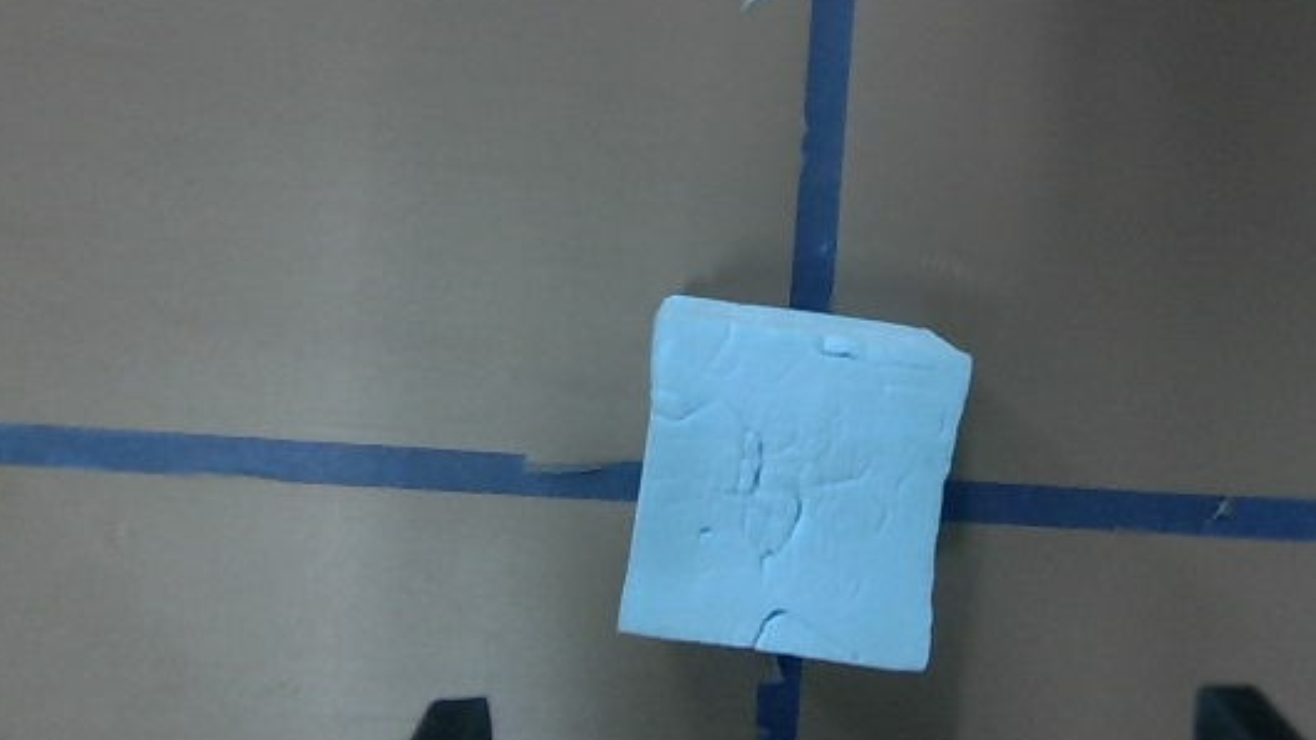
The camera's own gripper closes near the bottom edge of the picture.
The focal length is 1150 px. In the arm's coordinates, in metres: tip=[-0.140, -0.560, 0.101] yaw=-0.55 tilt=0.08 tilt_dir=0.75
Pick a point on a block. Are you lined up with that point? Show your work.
Block: pixel (803, 425)
Where the gripper would land: (810, 608)
Offset right in the image ≈ -0.001 m
Offset up in the image ≈ 0.034 m
Image right, in the arm's axes = (cos(yaw), sin(yaw)) = (cos(-0.55), sin(-0.55)) = (0.853, -0.523)
Image up, in the arm's axes = (-sin(yaw), cos(yaw)) = (0.523, 0.853)
Move = offset right × image right + offset up × image up = -0.001 × (0.853, -0.523) + 0.034 × (0.523, 0.853) = (0.017, 0.030) m
Target = tip + move = (-0.140, -0.560) + (0.017, 0.030) = (-0.123, -0.530) m
Distance to move = √(0.017² + 0.030²) = 0.034 m
Lined up (within 0.02 m)? 0.034 ≥ 0.02, so no
